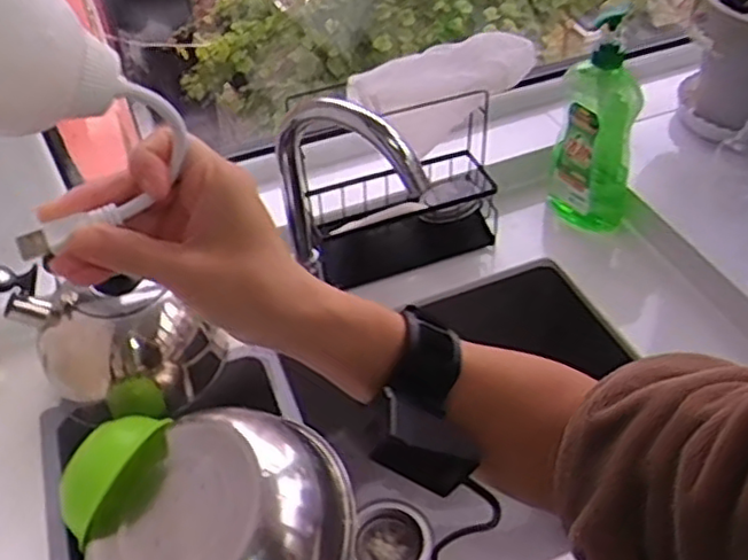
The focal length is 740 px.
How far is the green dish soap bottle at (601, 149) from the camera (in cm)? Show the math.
Endpoints: (611, 43), (580, 228)
Actual size ≈ 23.4 cm
Size in pixels = √((611 − 580)² + (228 − 43)²) = 188 px
Distance from the camera = focal length × actual size ÷ size in pixels = 740 × 23.4 ÷ 188 = 92.1 cm
